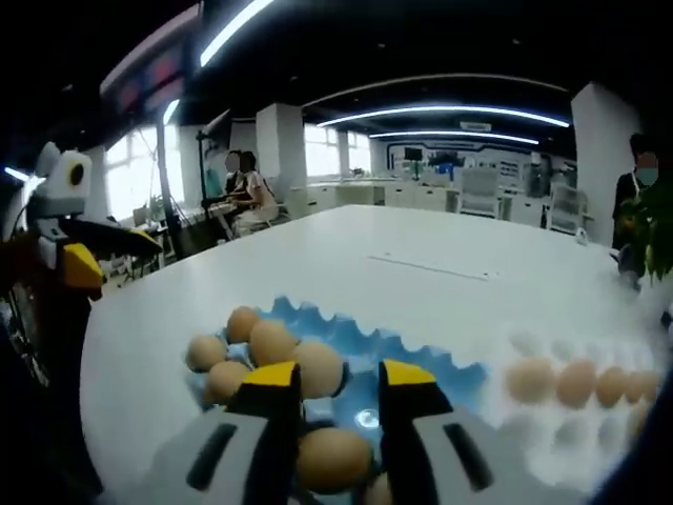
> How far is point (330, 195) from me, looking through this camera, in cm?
315 cm
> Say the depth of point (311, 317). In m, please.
0.23 m
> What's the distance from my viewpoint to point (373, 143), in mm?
5879 mm
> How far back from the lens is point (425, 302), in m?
0.28 m
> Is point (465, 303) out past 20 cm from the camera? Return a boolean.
true
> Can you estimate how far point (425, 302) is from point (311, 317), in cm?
15 cm
